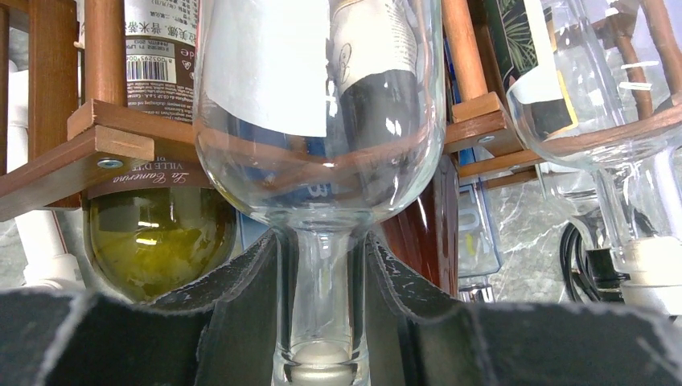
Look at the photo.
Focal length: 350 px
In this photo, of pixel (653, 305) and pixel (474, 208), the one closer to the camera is pixel (653, 305).
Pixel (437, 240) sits 22.2 cm from the camera.
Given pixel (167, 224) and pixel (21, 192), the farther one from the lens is pixel (167, 224).
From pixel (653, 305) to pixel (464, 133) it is 11.7 cm.
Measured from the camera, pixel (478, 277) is 29.7 cm away.
